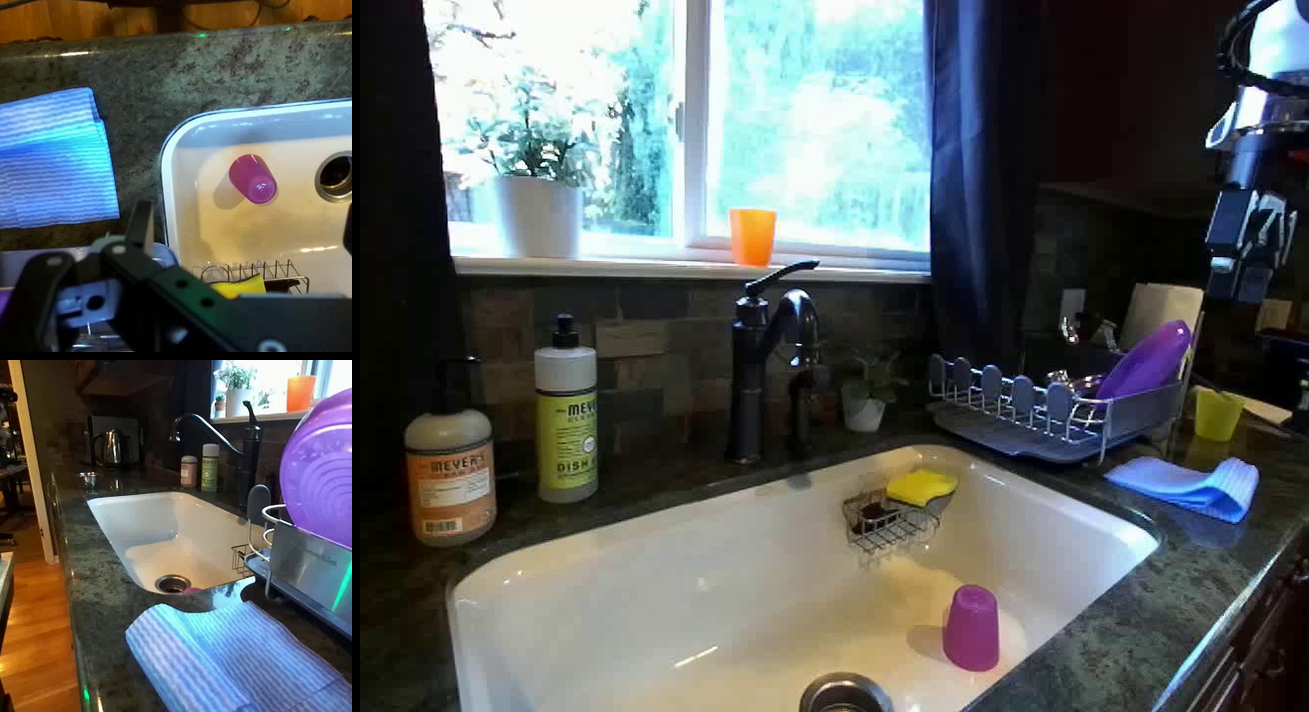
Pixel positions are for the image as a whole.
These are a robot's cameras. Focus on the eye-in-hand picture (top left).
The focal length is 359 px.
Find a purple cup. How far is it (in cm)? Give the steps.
Location: (253, 178)
Edges: (238, 190), (269, 169)
Size in the image = √((269 - 238)² + (190 - 169)²) = 37 px
Physical size ≈ 6.7 cm
Distance from the camera = focal length × physical size / size in the image = 359 × 6.7 / 37 = 65.0 cm
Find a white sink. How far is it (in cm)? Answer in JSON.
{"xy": [170, 186], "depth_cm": 46.4}
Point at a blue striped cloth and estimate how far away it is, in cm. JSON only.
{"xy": [45, 161], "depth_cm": 42.6}
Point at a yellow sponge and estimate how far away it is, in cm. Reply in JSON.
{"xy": [238, 287], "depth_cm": 59.8}
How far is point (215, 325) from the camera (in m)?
0.075
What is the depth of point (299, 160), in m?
0.696
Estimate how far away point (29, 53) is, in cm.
39.2
